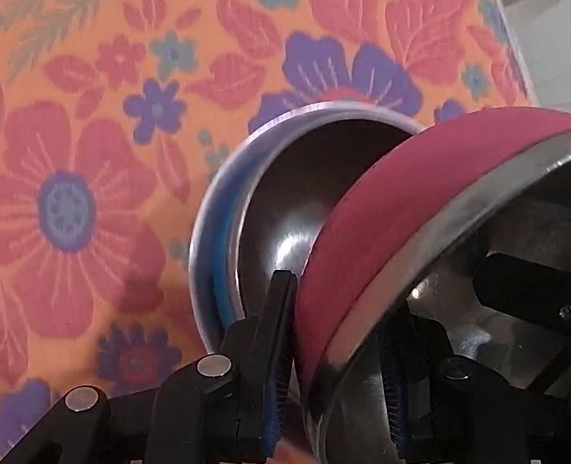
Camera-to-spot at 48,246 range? roughly 183 millimetres
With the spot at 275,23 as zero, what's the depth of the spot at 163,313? roughly -42 millimetres
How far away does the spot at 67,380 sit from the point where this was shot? roughly 177 millimetres
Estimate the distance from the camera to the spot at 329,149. roughly 164 millimetres
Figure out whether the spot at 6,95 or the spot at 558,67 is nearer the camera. the spot at 6,95
